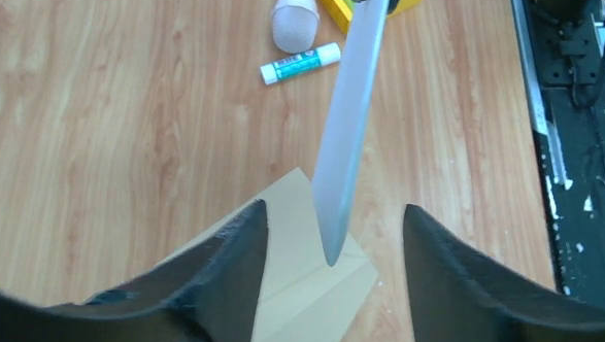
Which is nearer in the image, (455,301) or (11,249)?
(455,301)

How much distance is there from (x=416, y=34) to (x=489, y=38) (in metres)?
0.080

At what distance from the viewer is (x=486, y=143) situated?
43.3 centimetres

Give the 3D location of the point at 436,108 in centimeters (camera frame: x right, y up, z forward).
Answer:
(13.8, 6.4, 44.7)

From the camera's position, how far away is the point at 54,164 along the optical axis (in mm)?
447

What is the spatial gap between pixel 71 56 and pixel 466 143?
41.8cm

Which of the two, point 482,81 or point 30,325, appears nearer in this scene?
point 30,325

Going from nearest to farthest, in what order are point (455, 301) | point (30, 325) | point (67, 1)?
point (30, 325) → point (455, 301) → point (67, 1)

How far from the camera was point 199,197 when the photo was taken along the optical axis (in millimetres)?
430

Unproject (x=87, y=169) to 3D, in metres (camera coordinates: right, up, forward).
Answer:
(-0.205, 0.002, 0.444)

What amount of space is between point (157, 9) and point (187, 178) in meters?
0.199

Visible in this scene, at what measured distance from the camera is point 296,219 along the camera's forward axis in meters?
0.419

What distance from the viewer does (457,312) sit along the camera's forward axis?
0.080 m

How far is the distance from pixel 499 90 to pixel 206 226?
0.325 m

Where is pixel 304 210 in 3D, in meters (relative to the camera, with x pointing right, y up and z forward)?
(0.003, -0.037, 0.421)

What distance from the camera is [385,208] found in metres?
0.418

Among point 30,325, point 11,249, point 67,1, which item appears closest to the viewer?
point 30,325

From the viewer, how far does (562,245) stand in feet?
1.311

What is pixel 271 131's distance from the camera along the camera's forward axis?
447 millimetres

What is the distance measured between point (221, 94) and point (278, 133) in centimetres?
7.4

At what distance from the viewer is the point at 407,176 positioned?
1.400ft

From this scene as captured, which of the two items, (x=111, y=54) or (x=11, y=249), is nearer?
(x=11, y=249)

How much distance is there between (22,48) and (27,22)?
33mm
